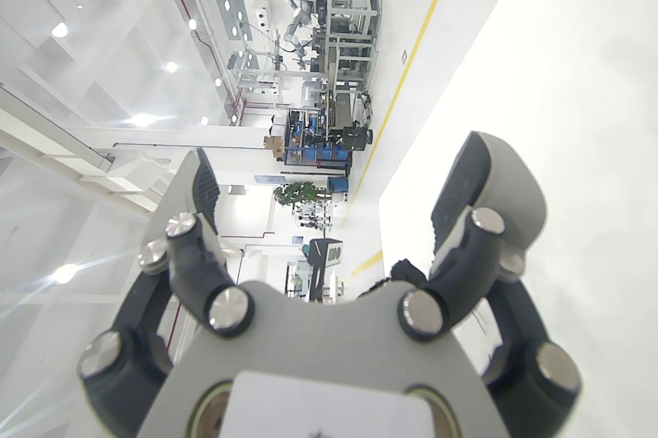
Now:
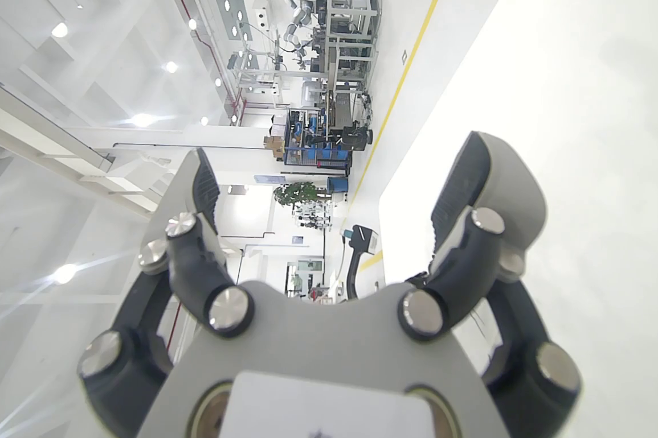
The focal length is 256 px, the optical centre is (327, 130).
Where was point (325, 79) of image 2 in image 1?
[325, 79]
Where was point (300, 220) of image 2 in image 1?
[300, 221]
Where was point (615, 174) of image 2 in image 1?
[615, 174]
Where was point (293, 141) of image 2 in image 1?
[293, 141]
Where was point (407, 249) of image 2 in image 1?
[407, 249]
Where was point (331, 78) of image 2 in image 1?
[331, 78]
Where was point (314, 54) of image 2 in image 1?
[314, 54]
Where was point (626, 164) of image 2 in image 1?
[626, 164]
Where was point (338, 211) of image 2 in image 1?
[338, 211]
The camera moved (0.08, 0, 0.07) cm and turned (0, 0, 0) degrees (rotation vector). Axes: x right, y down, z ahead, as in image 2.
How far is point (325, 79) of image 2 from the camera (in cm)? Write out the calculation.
In image 1: (325, 79)
Lens distortion: small
With the camera's turn undone = (325, 79) rotated by (0, 0, 0) degrees = (325, 79)
Shift in x = 325 − 325 = 0 px, too small to triangulate
Depth by eye ≈ 461.8 cm
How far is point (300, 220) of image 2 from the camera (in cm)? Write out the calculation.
In image 1: (300, 221)
Lens distortion: small
With the camera's turn undone = (300, 221) rotated by (0, 0, 0) degrees = (300, 221)
Shift in y = 221 − 220 = 1 px, too small to triangulate
Depth by eye ≈ 692.8 cm
